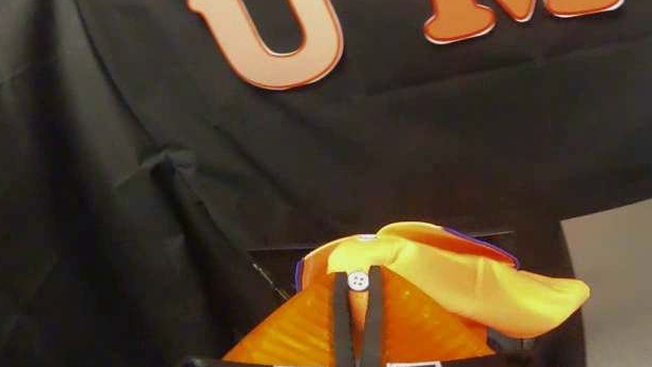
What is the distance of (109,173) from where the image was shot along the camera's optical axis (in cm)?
70.1

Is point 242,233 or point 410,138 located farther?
point 242,233

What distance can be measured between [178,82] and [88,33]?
315 millimetres

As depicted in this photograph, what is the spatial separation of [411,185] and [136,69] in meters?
0.730

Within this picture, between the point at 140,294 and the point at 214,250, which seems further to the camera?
the point at 214,250

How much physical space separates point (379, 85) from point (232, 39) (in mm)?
319

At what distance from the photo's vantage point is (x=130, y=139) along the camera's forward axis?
2.433 ft

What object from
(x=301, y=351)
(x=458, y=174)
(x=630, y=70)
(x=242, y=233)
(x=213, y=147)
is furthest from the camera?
(x=242, y=233)

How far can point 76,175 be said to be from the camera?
643 mm

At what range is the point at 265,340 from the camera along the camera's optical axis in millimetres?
97

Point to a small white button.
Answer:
[358,282]

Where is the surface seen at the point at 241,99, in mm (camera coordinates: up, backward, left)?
(207, -730, 192)

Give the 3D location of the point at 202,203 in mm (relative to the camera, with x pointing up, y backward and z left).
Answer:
(-66, -873, 326)

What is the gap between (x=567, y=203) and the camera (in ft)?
2.052

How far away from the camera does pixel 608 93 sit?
442 millimetres

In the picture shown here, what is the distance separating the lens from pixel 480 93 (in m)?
0.534

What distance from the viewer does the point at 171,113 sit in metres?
0.775

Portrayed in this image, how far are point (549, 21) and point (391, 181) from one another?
487 millimetres
